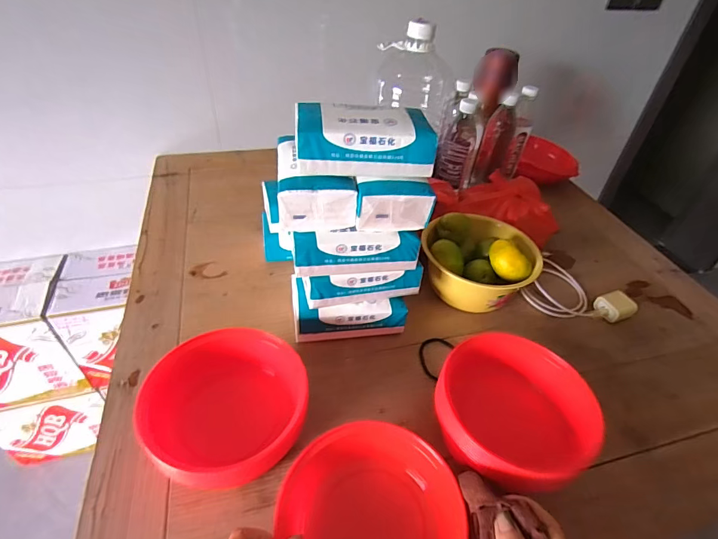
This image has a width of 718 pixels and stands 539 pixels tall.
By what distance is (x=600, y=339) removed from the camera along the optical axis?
637 mm

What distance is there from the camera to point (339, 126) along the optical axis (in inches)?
17.47

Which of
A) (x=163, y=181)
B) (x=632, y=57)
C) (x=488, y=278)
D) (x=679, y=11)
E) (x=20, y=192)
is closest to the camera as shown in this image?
(x=488, y=278)

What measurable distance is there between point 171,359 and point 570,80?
1700mm

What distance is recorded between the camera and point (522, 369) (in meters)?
0.488

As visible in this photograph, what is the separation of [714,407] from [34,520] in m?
1.597

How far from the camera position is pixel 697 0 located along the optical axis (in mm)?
1118

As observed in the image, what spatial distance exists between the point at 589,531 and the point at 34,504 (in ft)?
4.700

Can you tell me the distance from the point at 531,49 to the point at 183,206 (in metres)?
1.466

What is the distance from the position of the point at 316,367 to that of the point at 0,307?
0.885 meters

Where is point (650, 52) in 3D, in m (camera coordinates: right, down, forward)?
(0.913, -0.681, 1.274)

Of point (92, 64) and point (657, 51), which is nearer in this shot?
point (92, 64)

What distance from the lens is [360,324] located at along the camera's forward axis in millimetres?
572

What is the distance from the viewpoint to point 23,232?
1043 mm

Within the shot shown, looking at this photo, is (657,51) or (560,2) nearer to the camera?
(657,51)

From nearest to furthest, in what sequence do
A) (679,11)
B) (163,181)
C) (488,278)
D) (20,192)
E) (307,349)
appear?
(307,349) < (488,278) < (163,181) < (20,192) < (679,11)

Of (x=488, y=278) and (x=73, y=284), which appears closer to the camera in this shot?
(x=488, y=278)

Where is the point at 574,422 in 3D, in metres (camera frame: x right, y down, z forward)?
(0.236, 0.167, 0.446)

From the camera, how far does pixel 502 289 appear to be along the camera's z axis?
607 mm

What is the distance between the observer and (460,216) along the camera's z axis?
26.31 inches

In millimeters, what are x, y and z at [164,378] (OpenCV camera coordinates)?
(-208, 117, 435)

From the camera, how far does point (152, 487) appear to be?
0.428 metres

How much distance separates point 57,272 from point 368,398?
0.943m
